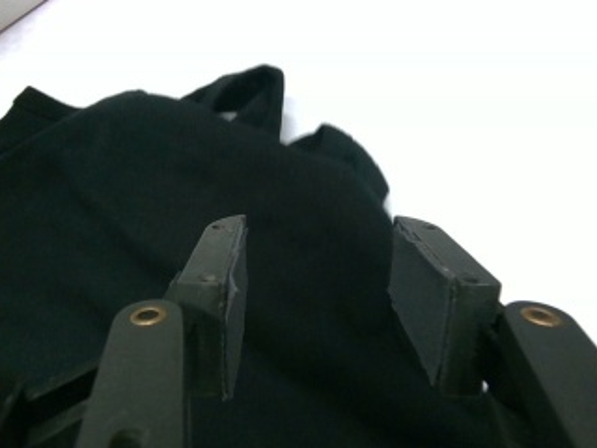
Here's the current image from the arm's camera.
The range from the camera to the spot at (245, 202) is 219 millimeters.
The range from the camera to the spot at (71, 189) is 237 millimeters.
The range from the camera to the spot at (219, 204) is 221 millimeters.
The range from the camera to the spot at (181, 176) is 228 millimeters.
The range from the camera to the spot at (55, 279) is 216 millimeters.
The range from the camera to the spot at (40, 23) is 332 millimeters.
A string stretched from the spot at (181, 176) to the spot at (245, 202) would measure 41 millimeters.
